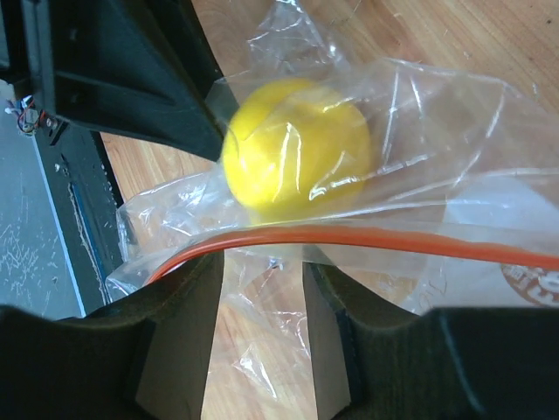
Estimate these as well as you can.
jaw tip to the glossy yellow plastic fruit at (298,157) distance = 4.4 cm
